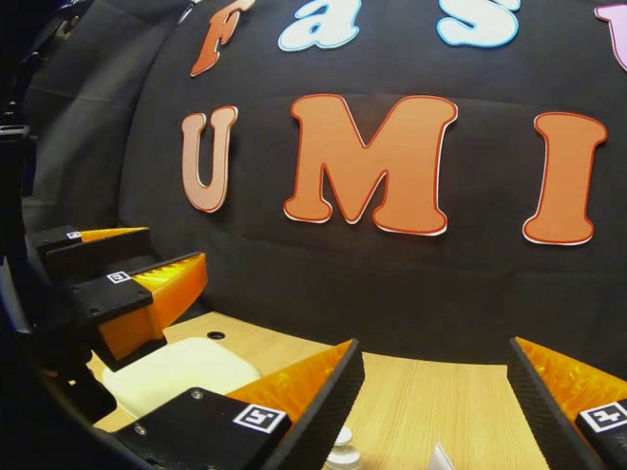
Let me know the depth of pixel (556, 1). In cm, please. 31.8 centimeters
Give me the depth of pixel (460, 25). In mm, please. 445 millimeters
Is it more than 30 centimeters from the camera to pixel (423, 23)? yep
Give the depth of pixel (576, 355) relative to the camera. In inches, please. 18.4 inches
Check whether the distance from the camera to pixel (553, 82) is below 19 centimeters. nope
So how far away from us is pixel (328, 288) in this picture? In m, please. 0.687 meters
